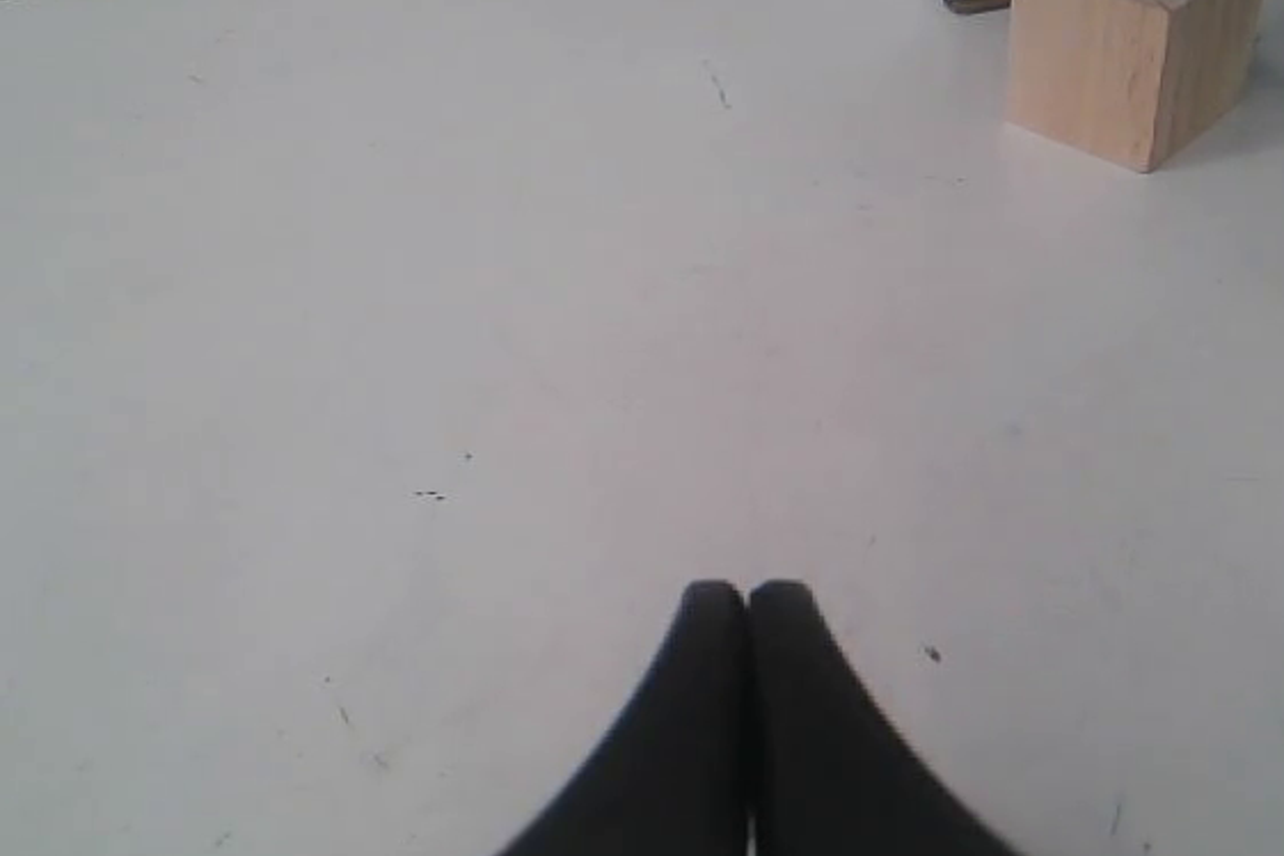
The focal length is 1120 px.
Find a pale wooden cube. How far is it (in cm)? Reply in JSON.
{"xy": [1136, 12], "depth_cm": 40.9}
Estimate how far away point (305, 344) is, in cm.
41.5
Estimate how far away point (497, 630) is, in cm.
30.5
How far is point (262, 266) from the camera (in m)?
0.458
